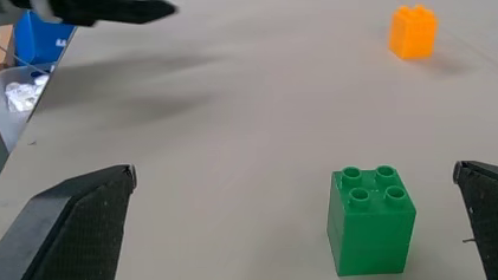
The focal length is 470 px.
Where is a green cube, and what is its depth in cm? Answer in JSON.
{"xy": [372, 220], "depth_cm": 19.7}
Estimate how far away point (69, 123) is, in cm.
32.9
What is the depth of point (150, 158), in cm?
29.5
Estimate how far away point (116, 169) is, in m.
0.10
